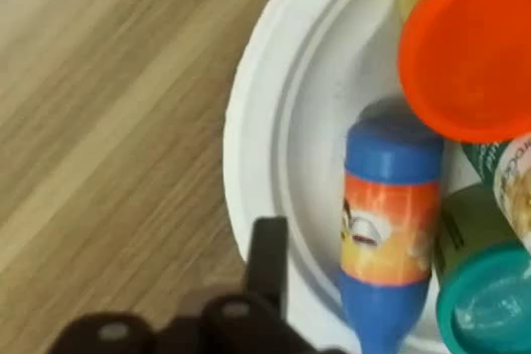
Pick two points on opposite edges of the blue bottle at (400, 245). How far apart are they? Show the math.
Actual span ≈ 3.0 cm
Edges: (342, 240), (432, 248)
Apparent span = √((432 - 342)² + (248 - 240)²) = 90 px
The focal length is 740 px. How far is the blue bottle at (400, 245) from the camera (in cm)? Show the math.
Distance = focal length · actual span / apparent span = 740 · 3.0 / 90 = 24.7 cm
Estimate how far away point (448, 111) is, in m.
0.20
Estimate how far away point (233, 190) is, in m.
0.25
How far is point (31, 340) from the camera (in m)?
0.29
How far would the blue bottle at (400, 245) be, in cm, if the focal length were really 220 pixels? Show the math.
Distance = focal length · actual span / apparent span = 220 · 3.0 / 90 = 7.3 cm
